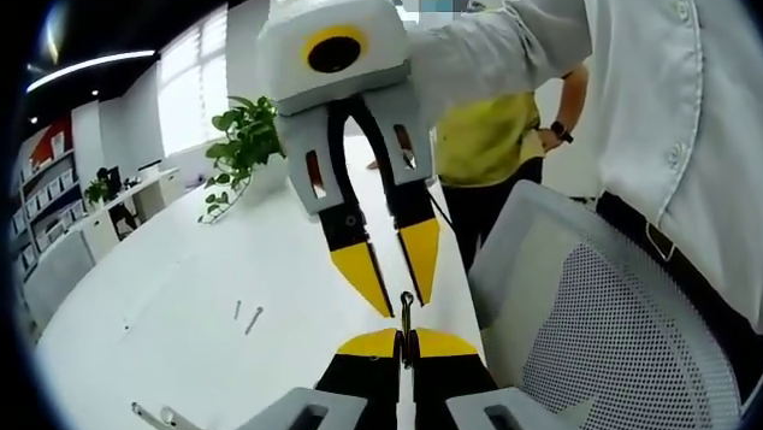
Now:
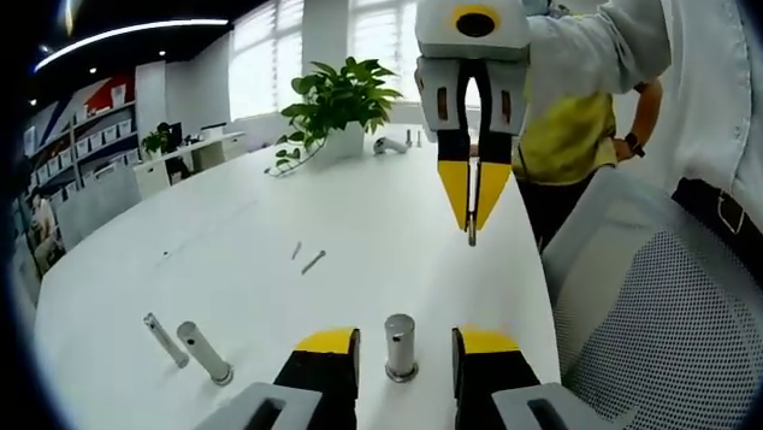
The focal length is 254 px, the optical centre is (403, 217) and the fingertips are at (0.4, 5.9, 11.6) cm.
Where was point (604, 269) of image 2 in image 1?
[534, 283]
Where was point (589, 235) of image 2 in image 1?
[516, 250]
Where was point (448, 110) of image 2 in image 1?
[323, 179]
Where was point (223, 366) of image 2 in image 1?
out of view
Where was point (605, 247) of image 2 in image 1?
[532, 264]
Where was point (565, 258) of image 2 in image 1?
[494, 275]
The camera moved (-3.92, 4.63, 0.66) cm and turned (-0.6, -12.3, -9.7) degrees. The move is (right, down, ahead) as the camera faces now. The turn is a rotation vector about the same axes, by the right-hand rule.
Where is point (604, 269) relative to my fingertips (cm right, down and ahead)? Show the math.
In image 1: (534, 283)
Lens distortion: large, but it has little effect on this depth
Corrected for the turn = (534, 283) rotated by (0.6, 12.3, 9.7) degrees = (596, 319)
Disparity in y = 319 - 269 = 50 px
Pixels from centre = 319 - 217 = 102 px
Depth = (focal length · move down - pixels from centre · move ahead) / disparity = (254 · 4.63 - 102 · 0.66) / 50 = (1176.02 - 67.32) / 50 = 1108.7 / 50 = 22.2 cm
Right of the camera ≈ 23.3 cm
Down from the camera ≈ 6.0 cm
From the fingertips = (right, down, depth) - fingertips = (23.3, 6.0, 22.2) - (0.4, 5.9, 11.6) = (22.9, 0.1, 10.6) cm
If I closed now, would that point be between the fingertips? no
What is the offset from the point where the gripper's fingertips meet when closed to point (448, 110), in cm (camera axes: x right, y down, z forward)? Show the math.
In image 1: (323, 179)
Lens distortion: too large to triangulate
Estimated depth ≈ 16.3 cm
Right of the camera ≈ 3.1 cm
Down from the camera ≈ -7.4 cm
From the fingertips = (right, down, depth) - fingertips = (3.1, -7.4, 16.3) - (0.4, 5.9, 11.6) = (2.7, -13.3, 4.7) cm
If I closed now, would that point be between the fingertips? no
